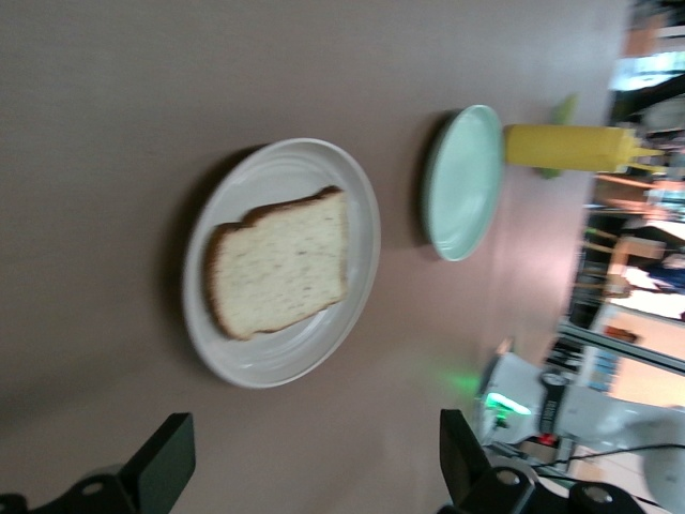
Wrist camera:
The horizontal offset in the image from the tool tip to the plate at pixel (293,168) is 1.2 inches left.
For the TCP to aim directly at the slice, the required in-plane correction is 1.7 inches left and 1.8 inches up.
In the gripper's forward direction, the gap from the tips to the slice measures 6.4 inches.
From the hand camera's perspective, the plate at pixel (293,168) is offset from the gripper centerline by 4.7 inches up.
The remaining forward travel before the fingers are even with the plate at pixel (293,168) is 6.8 inches.
